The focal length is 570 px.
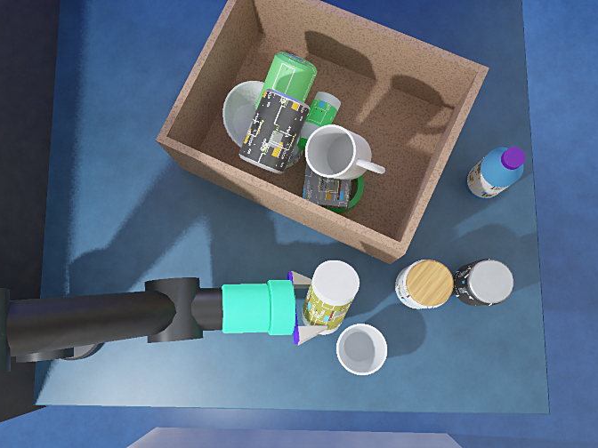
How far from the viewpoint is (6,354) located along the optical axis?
583mm

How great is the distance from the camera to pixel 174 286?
0.794 meters

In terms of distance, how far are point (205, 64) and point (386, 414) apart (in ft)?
4.146

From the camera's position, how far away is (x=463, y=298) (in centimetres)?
92.0

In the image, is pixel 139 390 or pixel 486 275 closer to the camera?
pixel 486 275

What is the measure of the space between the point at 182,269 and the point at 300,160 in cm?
28.0

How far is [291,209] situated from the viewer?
883mm

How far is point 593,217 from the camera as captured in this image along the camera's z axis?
1.805 meters

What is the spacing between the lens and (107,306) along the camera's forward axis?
700 millimetres

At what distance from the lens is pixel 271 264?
3.207 ft

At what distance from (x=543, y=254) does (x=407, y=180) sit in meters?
0.998

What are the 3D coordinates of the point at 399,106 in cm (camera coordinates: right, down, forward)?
(17.5, -20.7, 101.0)

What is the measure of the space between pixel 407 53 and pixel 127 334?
579 millimetres

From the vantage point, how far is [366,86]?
1.018 m

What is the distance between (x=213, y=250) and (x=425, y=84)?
1.486 ft

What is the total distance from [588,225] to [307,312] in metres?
1.302

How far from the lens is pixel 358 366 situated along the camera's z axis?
908 mm

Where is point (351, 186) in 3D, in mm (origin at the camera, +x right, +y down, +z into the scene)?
(91, -65, 990)

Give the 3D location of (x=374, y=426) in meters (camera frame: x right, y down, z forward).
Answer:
(0.226, 0.610, 1.731)
